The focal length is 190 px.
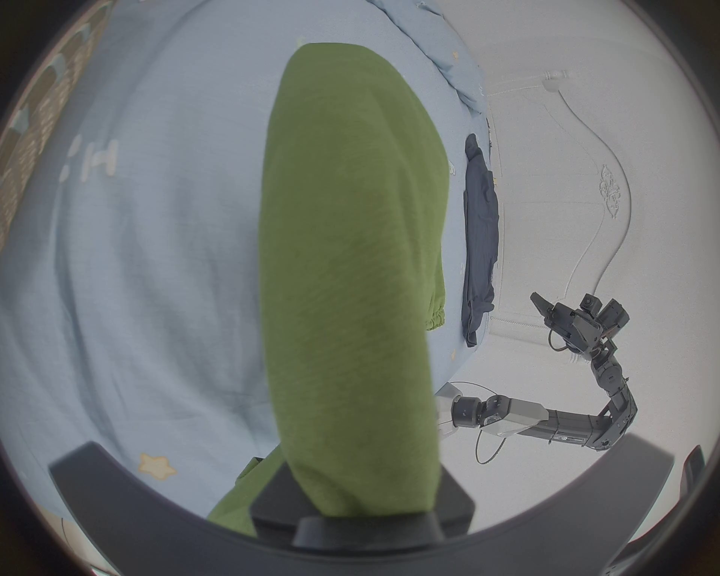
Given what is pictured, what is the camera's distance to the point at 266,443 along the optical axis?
155 mm

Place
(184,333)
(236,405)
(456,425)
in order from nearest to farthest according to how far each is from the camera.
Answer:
(184,333) < (236,405) < (456,425)

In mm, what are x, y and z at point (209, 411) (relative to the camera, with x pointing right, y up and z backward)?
(-125, -103, -119)

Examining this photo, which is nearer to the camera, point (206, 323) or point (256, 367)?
point (206, 323)

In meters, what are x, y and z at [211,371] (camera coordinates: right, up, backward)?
(-0.115, -0.064, -0.121)

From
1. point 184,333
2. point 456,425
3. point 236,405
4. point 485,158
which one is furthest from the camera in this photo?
point 485,158

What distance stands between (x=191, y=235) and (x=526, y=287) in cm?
102.0

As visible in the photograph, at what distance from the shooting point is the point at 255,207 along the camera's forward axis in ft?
0.437

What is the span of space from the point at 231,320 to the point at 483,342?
0.981 m

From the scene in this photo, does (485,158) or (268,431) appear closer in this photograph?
(268,431)

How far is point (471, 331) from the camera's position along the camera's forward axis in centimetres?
52.4

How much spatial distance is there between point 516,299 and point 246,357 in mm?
978

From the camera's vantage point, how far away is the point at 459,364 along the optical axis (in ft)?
1.870

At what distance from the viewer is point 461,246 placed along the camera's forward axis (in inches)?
17.75

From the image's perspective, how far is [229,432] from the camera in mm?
130

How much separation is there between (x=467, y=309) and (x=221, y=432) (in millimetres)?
568

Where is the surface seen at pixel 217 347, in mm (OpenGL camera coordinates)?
(-109, -45, -125)

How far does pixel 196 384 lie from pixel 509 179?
1169 millimetres

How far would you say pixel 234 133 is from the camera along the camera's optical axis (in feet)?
0.357

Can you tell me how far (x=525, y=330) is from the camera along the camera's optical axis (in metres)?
0.685

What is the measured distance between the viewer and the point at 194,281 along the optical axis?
0.110 m

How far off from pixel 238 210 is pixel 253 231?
0.020 m
